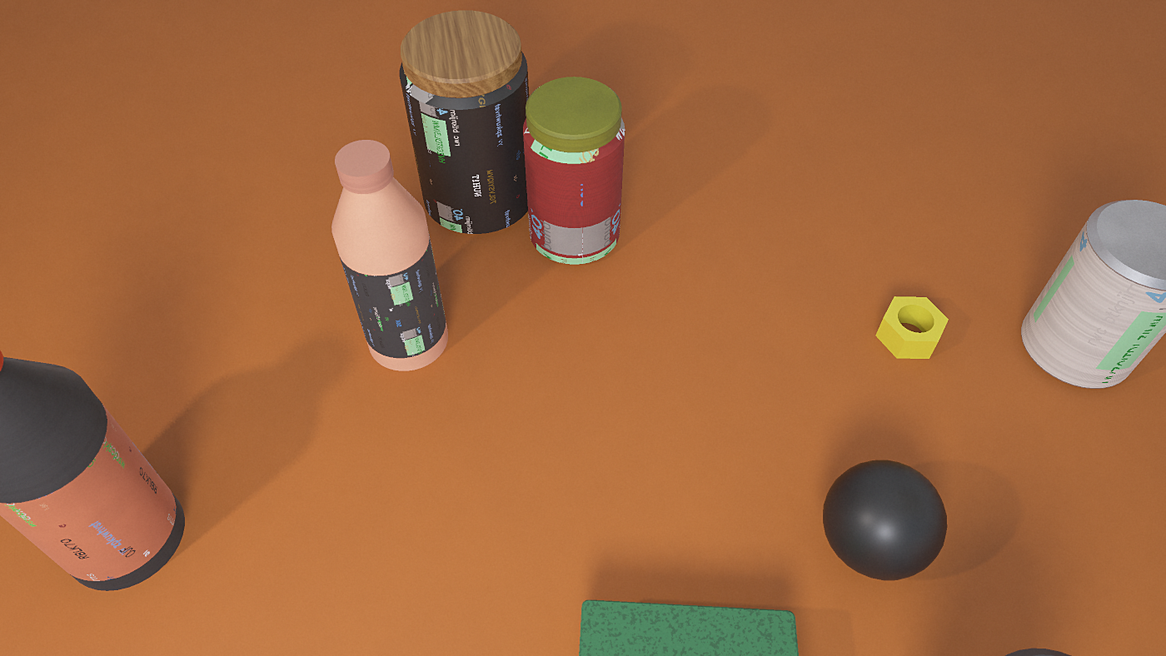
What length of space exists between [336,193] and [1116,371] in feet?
1.885

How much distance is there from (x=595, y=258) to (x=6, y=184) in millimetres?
480

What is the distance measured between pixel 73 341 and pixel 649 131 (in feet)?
1.533

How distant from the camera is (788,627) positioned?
464 mm

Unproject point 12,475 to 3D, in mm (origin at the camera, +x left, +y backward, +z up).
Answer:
(262, -410, -68)

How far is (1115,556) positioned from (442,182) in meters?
0.492

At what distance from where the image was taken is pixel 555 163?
582 mm

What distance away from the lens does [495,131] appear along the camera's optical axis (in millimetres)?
605

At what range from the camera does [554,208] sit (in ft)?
2.021

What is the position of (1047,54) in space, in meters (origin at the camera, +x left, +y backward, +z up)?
(-0.428, -0.824, 0.252)

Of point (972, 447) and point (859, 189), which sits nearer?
point (972, 447)

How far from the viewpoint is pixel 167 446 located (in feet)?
1.872

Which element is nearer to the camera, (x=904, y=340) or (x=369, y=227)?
(x=369, y=227)

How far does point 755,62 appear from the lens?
816 millimetres

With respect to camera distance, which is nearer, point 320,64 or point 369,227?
point 369,227

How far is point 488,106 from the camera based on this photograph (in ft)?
1.924

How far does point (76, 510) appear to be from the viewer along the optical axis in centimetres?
44.6
